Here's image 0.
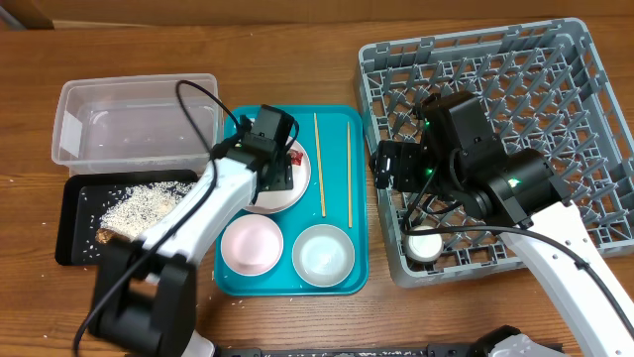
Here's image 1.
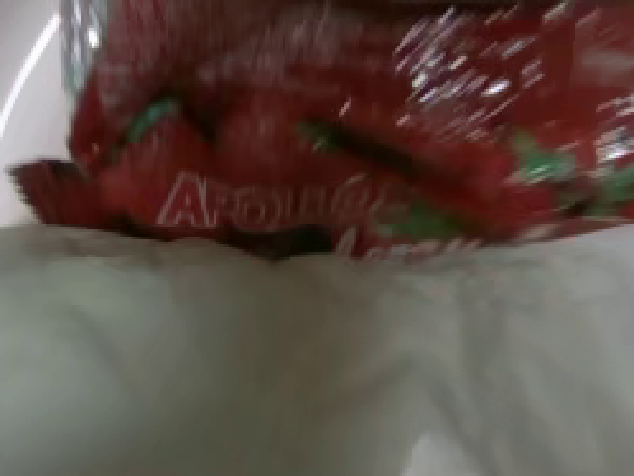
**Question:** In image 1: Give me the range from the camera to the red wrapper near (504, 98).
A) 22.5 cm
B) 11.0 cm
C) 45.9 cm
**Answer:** B

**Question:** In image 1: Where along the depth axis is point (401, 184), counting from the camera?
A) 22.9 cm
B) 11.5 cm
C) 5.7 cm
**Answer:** B

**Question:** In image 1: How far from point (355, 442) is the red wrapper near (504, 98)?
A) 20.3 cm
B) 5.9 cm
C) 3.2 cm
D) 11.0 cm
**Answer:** B

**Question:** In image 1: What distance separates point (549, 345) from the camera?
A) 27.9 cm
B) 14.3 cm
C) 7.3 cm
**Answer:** B

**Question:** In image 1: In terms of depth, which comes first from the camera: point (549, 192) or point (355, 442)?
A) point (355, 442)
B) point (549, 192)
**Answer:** B

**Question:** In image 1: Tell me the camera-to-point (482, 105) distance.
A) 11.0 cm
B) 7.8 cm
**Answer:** A

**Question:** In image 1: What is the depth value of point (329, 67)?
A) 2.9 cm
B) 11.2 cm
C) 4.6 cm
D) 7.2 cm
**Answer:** B

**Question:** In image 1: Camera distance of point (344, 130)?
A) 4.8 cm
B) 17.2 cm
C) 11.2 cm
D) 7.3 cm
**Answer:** C

